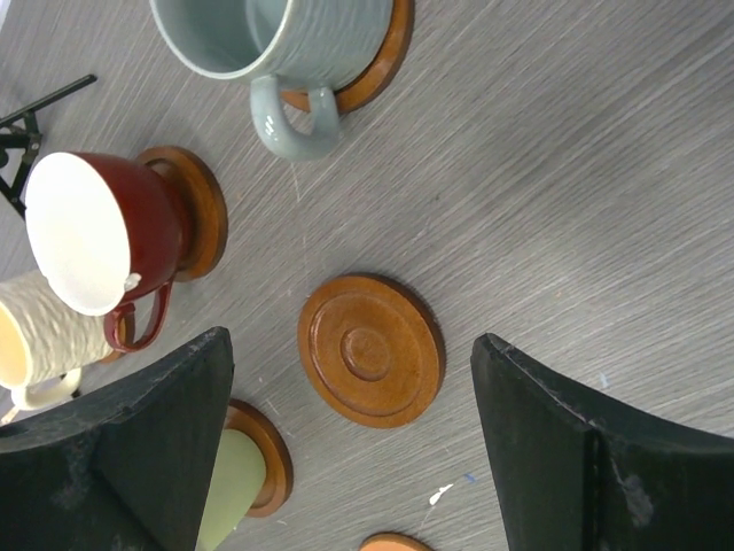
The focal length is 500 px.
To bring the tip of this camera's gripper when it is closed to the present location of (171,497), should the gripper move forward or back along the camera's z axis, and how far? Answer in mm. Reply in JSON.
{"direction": "back", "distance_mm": 49}

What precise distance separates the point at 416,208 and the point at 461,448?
0.531ft

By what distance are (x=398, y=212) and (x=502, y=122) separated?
81mm

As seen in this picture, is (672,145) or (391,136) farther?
(391,136)

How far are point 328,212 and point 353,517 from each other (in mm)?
242

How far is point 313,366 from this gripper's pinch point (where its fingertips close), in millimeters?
219

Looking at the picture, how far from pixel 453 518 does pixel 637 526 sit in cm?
31.7

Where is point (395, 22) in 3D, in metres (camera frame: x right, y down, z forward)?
(0.016, -0.140, 0.276)

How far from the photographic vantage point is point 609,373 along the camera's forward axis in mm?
274

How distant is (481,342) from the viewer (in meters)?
0.142

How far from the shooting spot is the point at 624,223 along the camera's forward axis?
254 mm

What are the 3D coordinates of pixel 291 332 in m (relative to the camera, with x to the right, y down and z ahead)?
(-0.057, 0.043, 0.378)

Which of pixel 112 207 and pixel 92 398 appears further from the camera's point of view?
pixel 112 207

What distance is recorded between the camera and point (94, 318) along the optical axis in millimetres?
438

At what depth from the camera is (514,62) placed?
0.261m

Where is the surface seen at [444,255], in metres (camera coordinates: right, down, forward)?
(0.047, -0.012, 0.304)

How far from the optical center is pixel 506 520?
0.385 ft

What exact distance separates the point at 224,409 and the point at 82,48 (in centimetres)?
41.0

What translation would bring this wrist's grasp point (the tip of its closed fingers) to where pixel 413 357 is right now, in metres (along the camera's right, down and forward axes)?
(0.035, 0.033, 0.171)

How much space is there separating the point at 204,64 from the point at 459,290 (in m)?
0.188

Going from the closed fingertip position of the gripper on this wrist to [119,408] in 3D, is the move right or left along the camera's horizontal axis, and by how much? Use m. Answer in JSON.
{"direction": "left", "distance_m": 0.039}

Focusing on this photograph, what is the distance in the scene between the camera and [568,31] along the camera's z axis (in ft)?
0.806

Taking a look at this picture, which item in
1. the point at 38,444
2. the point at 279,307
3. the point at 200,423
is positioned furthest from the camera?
the point at 279,307

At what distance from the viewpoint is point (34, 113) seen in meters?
0.465

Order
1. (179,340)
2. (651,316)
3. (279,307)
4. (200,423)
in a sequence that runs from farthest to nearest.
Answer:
(179,340)
(279,307)
(651,316)
(200,423)

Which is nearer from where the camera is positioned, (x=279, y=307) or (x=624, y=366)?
(x=624, y=366)

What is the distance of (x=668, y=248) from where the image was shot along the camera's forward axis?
0.811 feet
